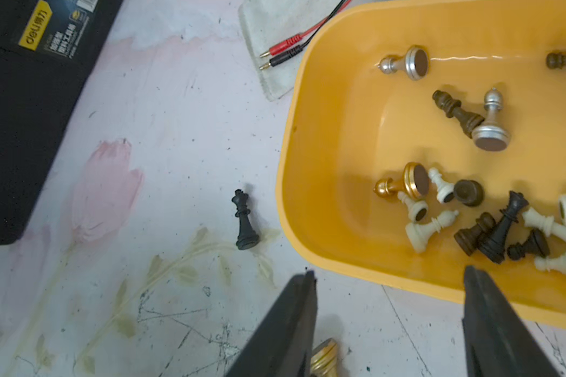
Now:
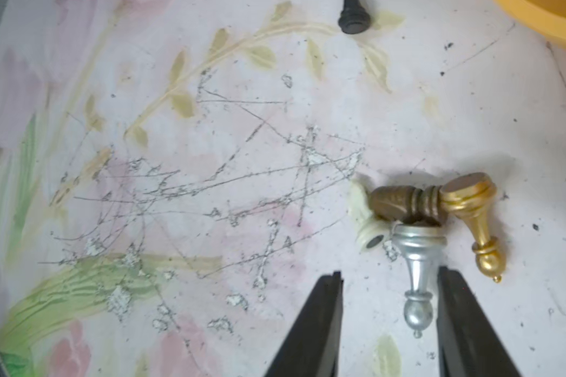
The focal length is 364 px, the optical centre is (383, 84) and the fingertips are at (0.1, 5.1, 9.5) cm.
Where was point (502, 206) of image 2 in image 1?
[348, 358]
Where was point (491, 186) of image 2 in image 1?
[332, 348]
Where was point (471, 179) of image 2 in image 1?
[322, 345]
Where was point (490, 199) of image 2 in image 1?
[337, 356]
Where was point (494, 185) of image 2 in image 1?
[335, 346]
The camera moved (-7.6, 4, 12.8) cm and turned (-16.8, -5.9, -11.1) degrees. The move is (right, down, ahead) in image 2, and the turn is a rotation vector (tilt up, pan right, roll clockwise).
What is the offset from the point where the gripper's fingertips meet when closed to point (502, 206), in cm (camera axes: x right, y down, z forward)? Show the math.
In image 1: (348, 358)
Lens distortion: small
Without the rotation = (348, 358) rotated by (16.8, 5.9, 11.1) degrees = (353, 210)
Disparity in x = 353 - 502 = -149 px
Pixels from centre = 353 - 383 = -30 px
Depth = (focal length * move right - pixels from centre * move ahead) / disparity = (364 * (-7.6) - (-30) * 12.8) / (-149) = (-2766.4 - (-384)) / (-149) = -2382.4 / (-149) = 16.0 cm
Right of the camera ~ 5.3 cm
Down from the camera ~ 5.0 cm
From the fingertips = (right, down, depth) - fingertips = (5.3, 5.0, 16.0) - (0.1, 5.1, 9.5) = (5.2, -0.1, 6.5) cm
Between the fingers? no
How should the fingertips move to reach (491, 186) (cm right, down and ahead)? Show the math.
In image 1: (332, 348)
Lens distortion: small
Without the rotation = (332, 348) rotated by (16.8, 5.9, 11.1) degrees = (341, 200)
Disparity in x = 341 - 491 = -150 px
Pixels from centre = 341 - 383 = -42 px
Depth = (focal length * move right - pixels from centre * move ahead) / disparity = (364 * (-7.6) - (-42) * 12.8) / (-150) = (-2766.4 - (-537.6)) / (-150) = -2228.8 / (-150) = 14.9 cm
Right of the camera ~ 4.4 cm
Down from the camera ~ 3.9 cm
From the fingertips = (right, down, depth) - fingertips = (4.4, 3.9, 14.9) - (0.1, 5.1, 9.5) = (4.3, -1.2, 5.4) cm
Between the fingers? no
